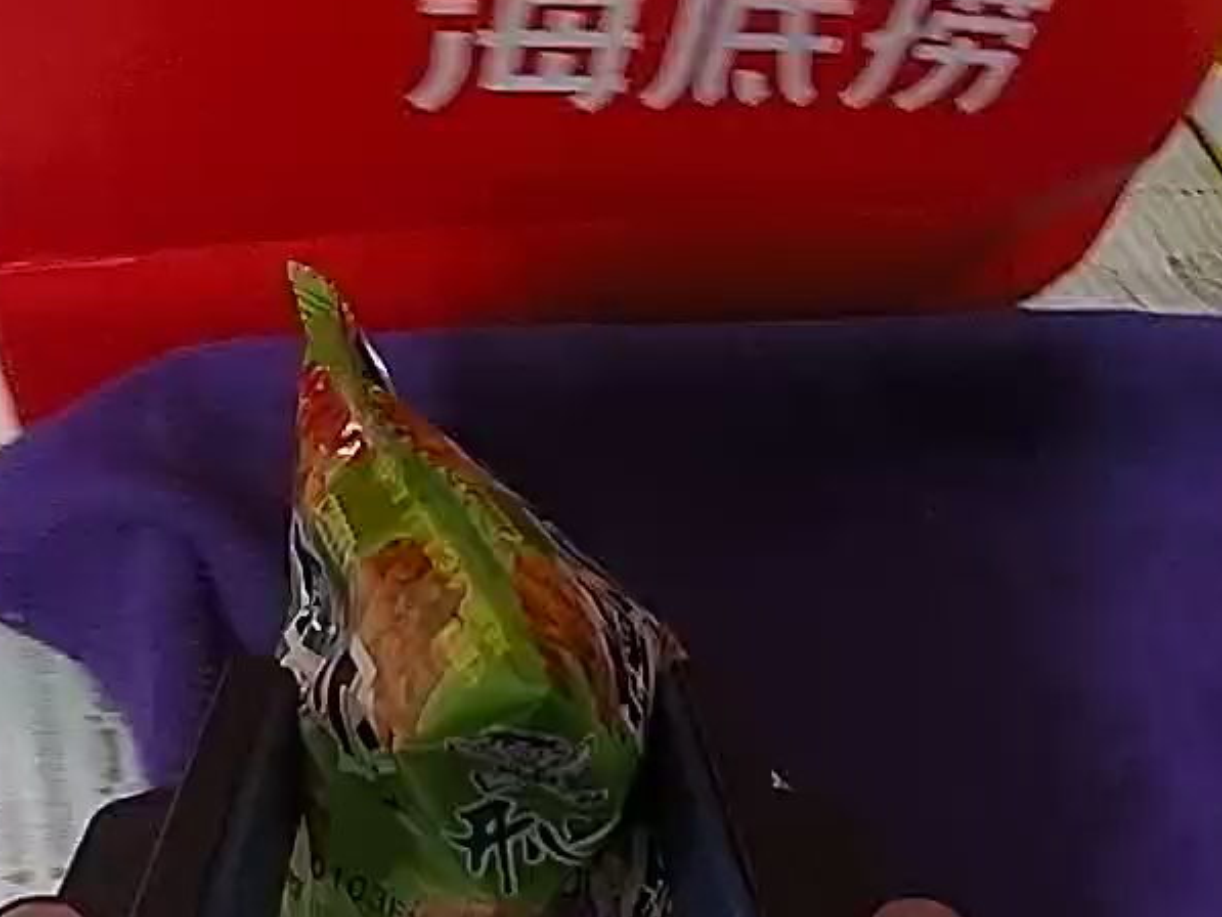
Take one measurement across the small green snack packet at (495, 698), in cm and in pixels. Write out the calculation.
True span: about 3.1 cm
Edge pixels: (298, 687), (651, 707)
Span in the image = sqrt((651 - 298)^2 + (707 - 687)^2) = 354 px
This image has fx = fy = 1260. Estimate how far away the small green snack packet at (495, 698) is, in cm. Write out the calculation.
Depth = focal length * true span / span in the image = 1260 * 3.1 / 354 = 11.0 cm
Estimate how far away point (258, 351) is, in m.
0.190
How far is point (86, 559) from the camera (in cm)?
16.9
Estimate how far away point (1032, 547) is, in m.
0.223
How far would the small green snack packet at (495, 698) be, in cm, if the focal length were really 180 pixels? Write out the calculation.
Depth = focal length * true span / span in the image = 180 * 3.1 / 354 = 1.6 cm
